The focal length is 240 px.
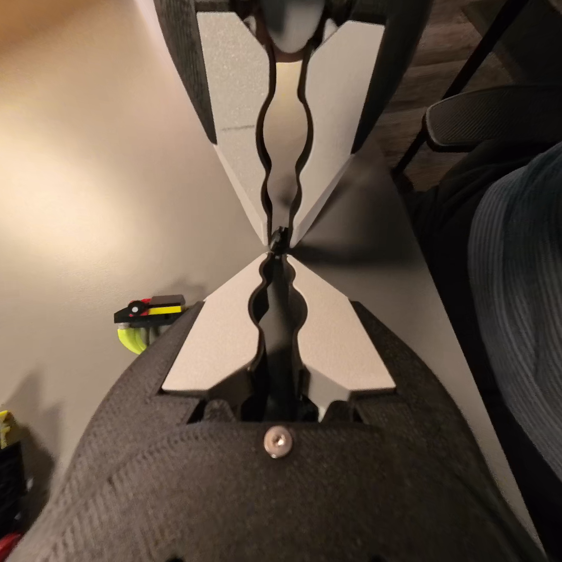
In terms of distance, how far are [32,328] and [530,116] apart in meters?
0.521

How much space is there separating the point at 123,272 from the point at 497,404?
0.282 m

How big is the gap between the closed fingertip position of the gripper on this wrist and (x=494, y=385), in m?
0.190

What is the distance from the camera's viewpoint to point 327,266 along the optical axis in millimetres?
154

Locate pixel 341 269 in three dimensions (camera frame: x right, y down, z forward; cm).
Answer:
(4.0, -0.8, 15.4)

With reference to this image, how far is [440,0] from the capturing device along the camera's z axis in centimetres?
129.6

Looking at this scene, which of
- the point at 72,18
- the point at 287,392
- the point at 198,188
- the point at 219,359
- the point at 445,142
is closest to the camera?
the point at 219,359

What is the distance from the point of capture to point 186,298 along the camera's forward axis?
14.6 centimetres

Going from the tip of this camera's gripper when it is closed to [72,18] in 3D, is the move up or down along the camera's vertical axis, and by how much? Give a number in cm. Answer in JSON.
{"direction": "up", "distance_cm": 22.4}

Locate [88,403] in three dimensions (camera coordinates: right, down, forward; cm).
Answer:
(-10.5, 6.7, 12.8)

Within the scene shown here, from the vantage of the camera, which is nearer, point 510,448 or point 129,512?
point 129,512

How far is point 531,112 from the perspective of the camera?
28.6 centimetres

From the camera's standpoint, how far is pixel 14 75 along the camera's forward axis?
193 millimetres

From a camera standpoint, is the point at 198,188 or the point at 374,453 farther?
the point at 198,188

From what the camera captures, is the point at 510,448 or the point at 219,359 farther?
the point at 510,448

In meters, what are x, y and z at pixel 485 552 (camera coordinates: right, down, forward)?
(0.032, 0.043, 0.037)

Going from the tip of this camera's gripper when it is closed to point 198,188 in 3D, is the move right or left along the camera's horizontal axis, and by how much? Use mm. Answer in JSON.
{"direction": "left", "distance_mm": 59}

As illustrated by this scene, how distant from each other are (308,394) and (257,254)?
100 mm

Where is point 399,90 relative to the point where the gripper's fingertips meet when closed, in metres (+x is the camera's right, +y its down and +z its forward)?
(0.559, -0.881, 0.956)

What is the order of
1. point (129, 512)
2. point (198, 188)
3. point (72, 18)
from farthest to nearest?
point (72, 18) > point (198, 188) > point (129, 512)

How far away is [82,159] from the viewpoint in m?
0.172

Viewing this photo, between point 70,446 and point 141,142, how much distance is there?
199 millimetres

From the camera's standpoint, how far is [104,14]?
21.7cm

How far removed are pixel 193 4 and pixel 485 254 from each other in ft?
0.798

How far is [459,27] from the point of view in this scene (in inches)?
48.73

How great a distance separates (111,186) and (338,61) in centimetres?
16.3

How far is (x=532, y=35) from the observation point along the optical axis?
122.8 cm
